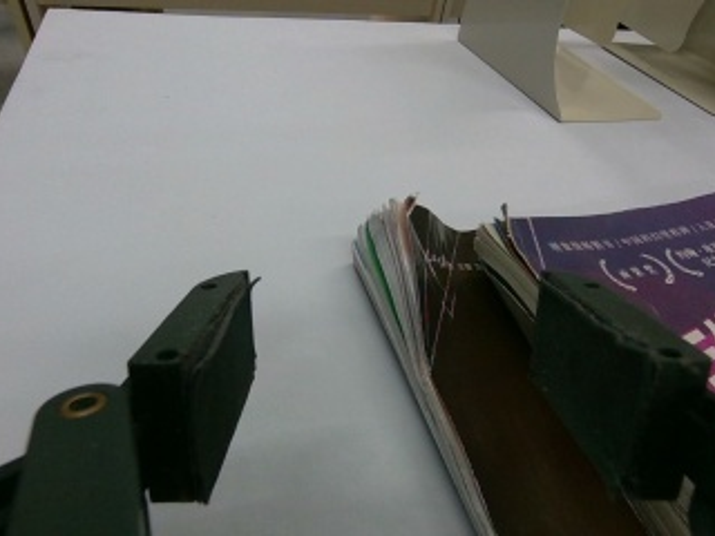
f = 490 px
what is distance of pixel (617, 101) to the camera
32cm
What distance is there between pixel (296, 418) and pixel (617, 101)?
31cm
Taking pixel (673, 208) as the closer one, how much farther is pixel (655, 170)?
7cm
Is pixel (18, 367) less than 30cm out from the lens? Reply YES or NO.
YES
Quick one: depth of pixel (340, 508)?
12cm
